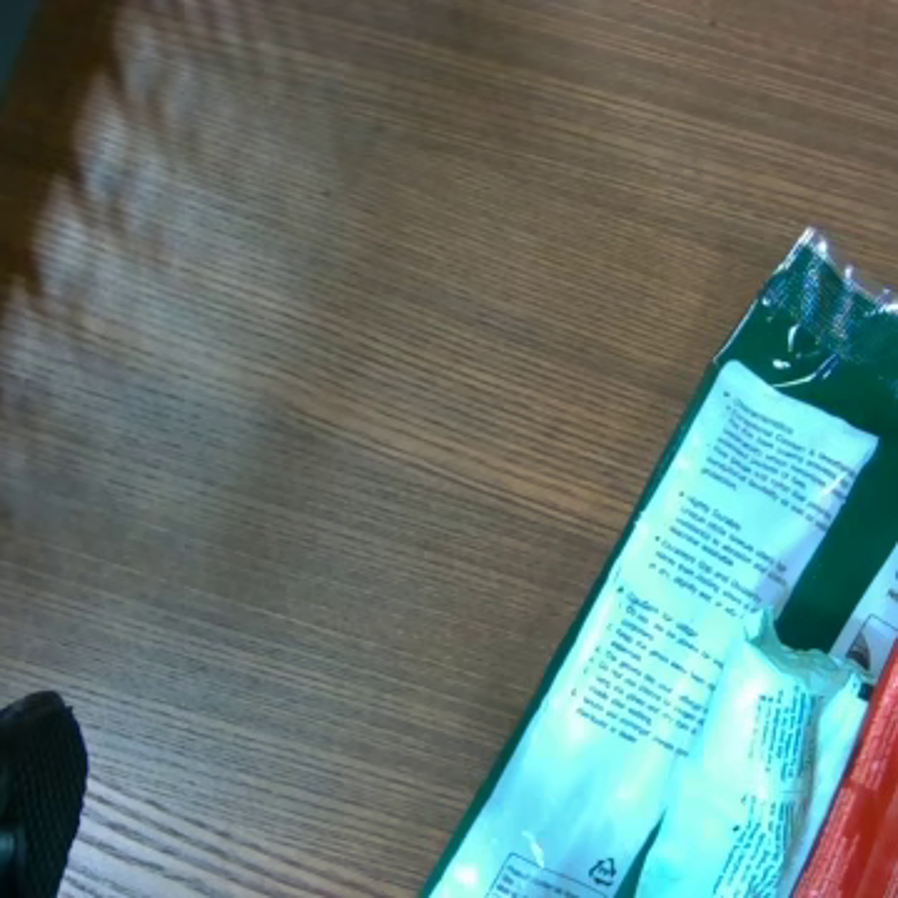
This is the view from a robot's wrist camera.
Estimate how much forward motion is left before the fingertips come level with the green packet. approximately 15.5 cm
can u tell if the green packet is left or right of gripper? right
